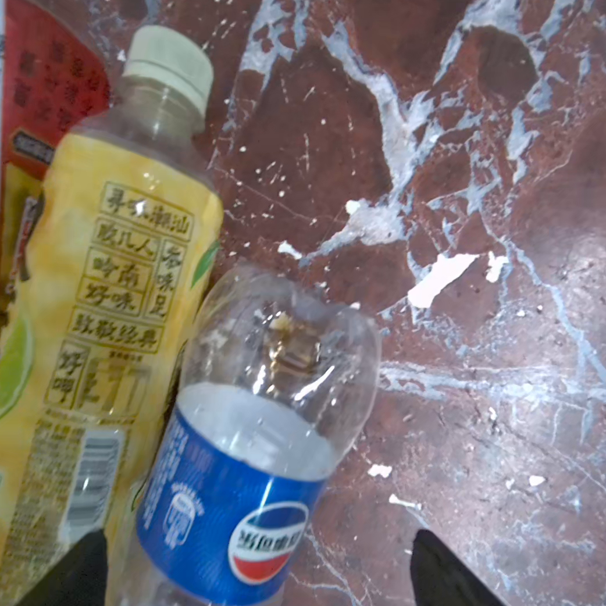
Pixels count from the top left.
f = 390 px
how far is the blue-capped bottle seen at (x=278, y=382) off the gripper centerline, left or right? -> right 7 millimetres
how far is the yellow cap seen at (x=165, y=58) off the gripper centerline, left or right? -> left 29 millimetres
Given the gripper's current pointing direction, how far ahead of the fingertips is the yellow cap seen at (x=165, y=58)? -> 92 millimetres
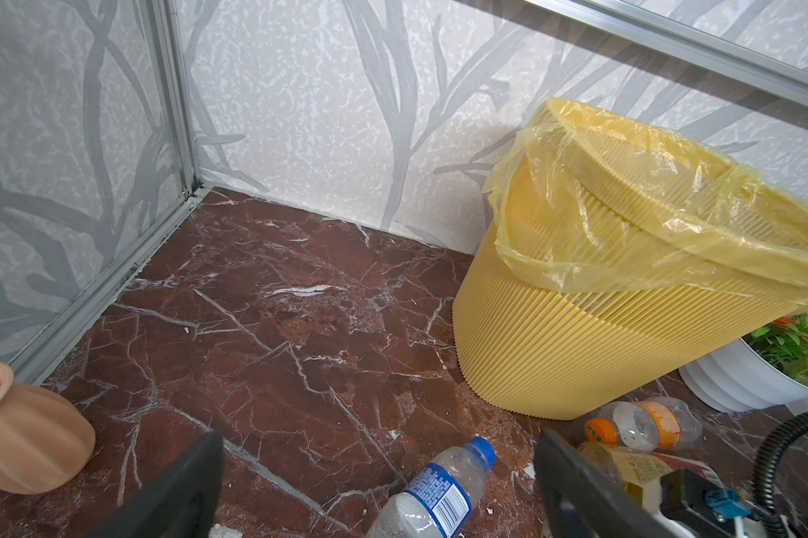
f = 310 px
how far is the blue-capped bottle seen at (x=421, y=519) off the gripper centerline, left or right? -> right 40 millimetres
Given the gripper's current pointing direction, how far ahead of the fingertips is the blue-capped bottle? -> 91 millimetres
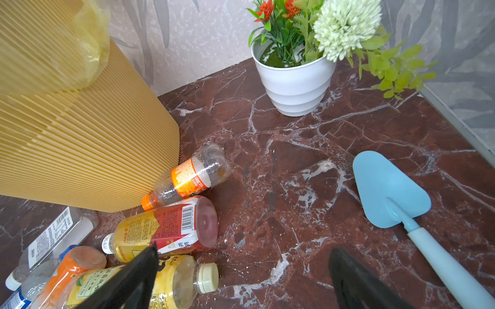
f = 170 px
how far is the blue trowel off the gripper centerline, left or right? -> right 198 millimetres
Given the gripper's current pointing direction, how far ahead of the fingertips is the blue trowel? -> 110 millimetres
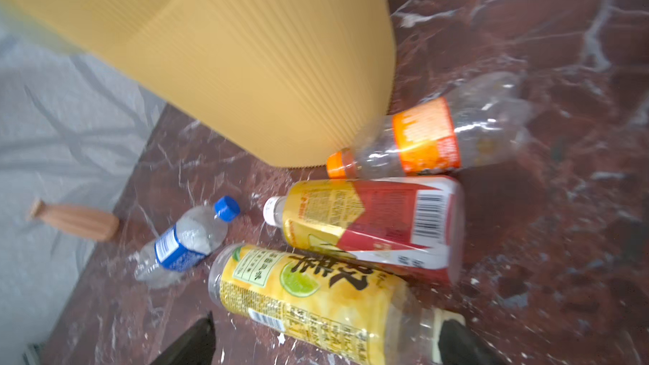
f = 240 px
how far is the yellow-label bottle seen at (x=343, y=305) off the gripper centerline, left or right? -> right 15 millimetres
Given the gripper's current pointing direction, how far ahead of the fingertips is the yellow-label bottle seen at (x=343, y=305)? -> 53 millimetres
